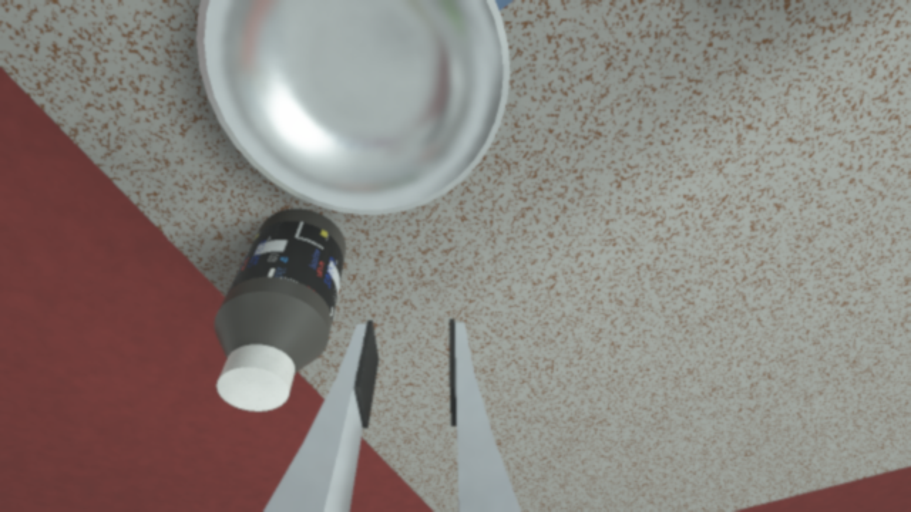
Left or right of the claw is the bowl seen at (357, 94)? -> Left.
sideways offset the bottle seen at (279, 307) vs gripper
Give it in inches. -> Left: 2.8 inches.
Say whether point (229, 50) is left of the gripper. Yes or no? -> Yes.
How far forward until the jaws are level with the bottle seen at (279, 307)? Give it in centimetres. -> 8.2 centimetres.
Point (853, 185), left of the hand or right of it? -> Right.
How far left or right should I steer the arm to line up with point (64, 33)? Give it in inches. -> Left: 6.8 inches.
